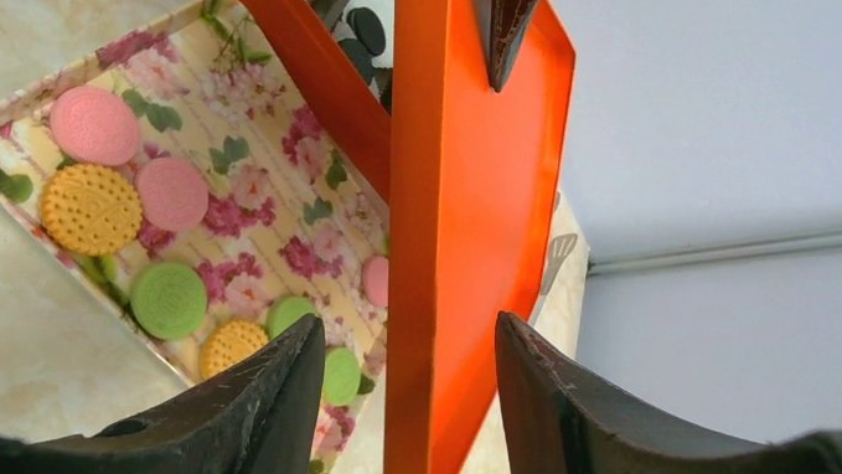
If a rail moved the gripper sideways until it reached the green cookie located at 170,299, would it carry the gripper right or left in the camera image? left
Should someone behind the camera, looking the same way, grab the pink cookie located at 93,123 with their left or right hand to avoid reaching across their body? left
Is the strip of image to the left of the orange cookie located at 89,200 narrower than the strip to its right? yes
